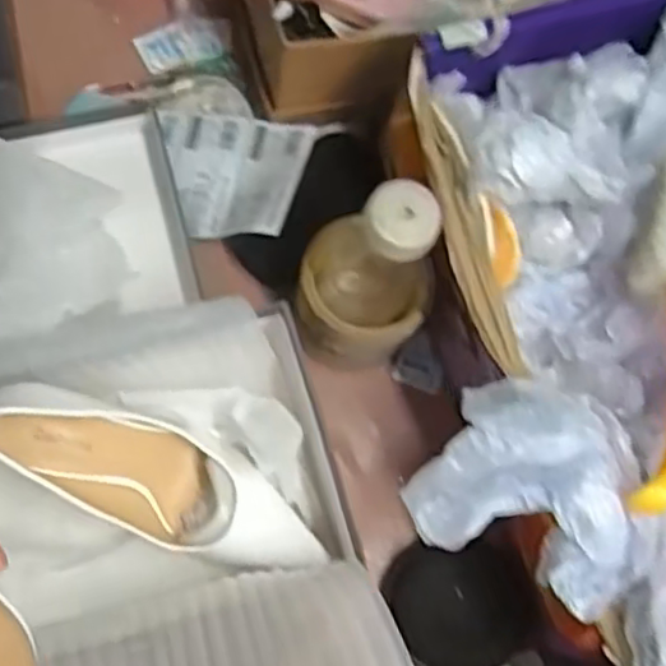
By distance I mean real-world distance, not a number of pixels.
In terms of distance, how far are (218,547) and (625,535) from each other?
24.2 centimetres

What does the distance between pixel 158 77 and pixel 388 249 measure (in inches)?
12.23

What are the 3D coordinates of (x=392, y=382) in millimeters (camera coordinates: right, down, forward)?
(42, 37, 592)

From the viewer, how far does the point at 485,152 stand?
0.481m

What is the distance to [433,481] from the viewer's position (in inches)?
16.59

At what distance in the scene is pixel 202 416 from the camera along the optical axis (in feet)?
1.755

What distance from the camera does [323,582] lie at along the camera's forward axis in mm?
474

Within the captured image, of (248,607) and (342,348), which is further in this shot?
(342,348)

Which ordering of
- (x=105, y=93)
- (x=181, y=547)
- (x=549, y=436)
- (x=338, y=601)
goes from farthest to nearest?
1. (x=105, y=93)
2. (x=181, y=547)
3. (x=338, y=601)
4. (x=549, y=436)

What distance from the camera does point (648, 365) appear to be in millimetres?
521

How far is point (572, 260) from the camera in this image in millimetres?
515

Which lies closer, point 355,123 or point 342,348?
point 342,348

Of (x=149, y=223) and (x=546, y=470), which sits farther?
(x=149, y=223)

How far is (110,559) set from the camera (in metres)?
0.500

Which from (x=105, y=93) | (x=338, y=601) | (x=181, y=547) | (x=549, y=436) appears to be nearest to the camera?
(x=549, y=436)

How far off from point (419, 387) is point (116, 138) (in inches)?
11.77

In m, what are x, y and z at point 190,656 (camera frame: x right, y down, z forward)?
(-0.081, 0.185, 0.439)

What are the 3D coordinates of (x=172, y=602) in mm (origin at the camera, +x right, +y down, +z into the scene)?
(-97, 163, 467)

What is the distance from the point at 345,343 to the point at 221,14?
1.012 feet

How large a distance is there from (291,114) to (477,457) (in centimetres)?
32.5

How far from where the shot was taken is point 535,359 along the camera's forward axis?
53.2 centimetres

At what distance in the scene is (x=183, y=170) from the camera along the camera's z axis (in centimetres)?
62.3

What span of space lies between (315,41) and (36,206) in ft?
0.716
